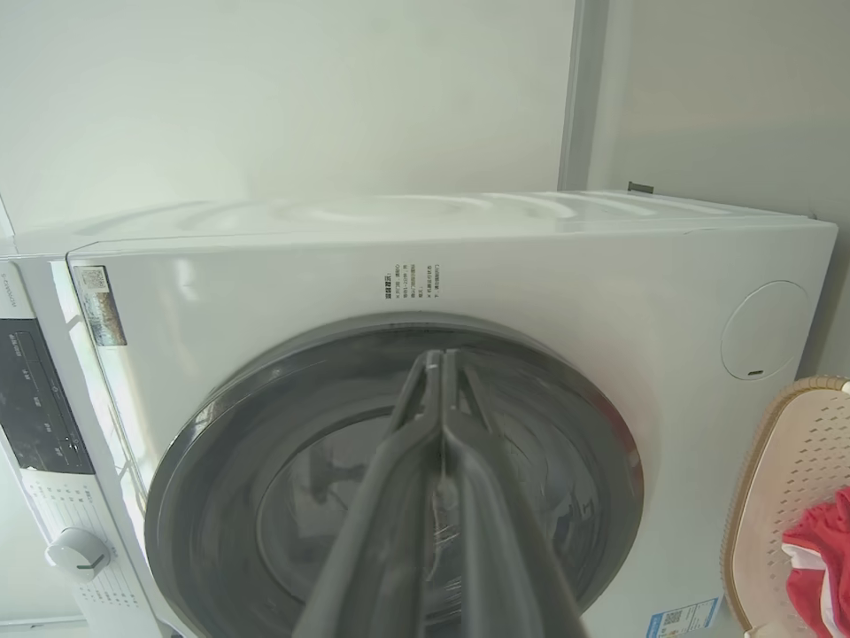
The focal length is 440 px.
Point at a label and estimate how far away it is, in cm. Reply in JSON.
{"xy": [412, 280], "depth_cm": 37.3}
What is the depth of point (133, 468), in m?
0.415
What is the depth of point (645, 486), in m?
0.505
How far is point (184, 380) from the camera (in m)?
0.374
